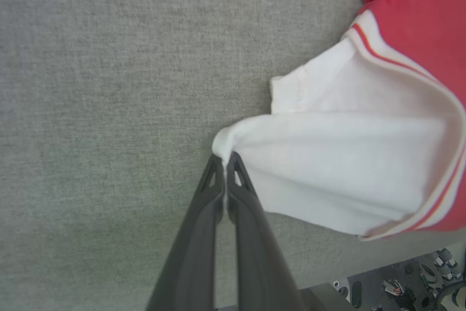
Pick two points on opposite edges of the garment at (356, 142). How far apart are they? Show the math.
True span ≈ 12.5 cm
Edge pixels: (356, 18), (356, 234)
Span in the image = 234 - 18 = 216 px
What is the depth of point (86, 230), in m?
0.106
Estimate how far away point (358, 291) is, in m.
0.406
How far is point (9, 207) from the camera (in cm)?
9.7
